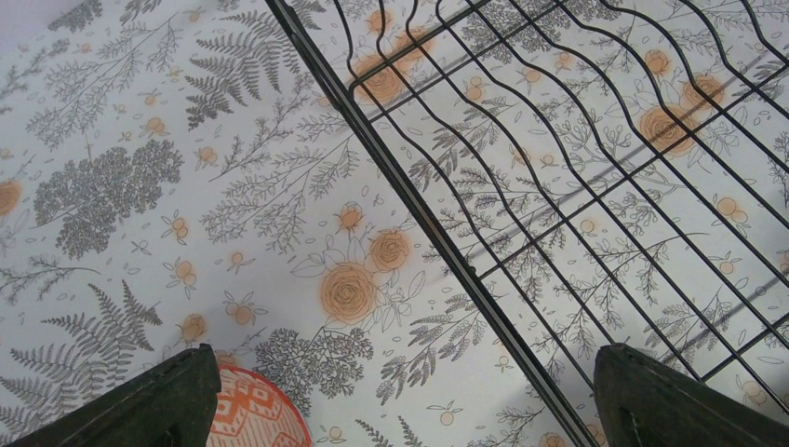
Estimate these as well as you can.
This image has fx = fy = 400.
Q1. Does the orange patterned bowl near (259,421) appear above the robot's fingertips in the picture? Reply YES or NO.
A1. NO

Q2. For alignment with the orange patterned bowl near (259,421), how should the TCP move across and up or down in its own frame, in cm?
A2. 9.1 cm to the left / 15.3 cm down

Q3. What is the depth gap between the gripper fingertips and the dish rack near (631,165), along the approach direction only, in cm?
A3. 20.6 cm

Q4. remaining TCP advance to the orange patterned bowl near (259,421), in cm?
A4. 10.6 cm

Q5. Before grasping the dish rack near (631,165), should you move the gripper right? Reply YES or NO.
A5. YES

